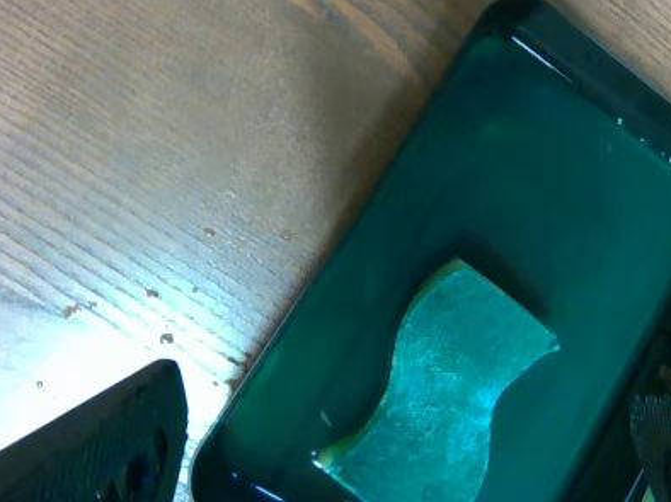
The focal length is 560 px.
Compute the lateral displacement of the dark green tray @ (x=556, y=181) from the center of the fingertips. Reply in plain English.
7.9 centimetres right to line up with the dark green tray.

need to line the fingers up with the green sponge, which way, left or right? Tell me briefly.
Right for the green sponge.

Estimate how much forward motion is left before the fingertips draw even with the dark green tray. Tell me briefly.
Estimated 20.2 centimetres.

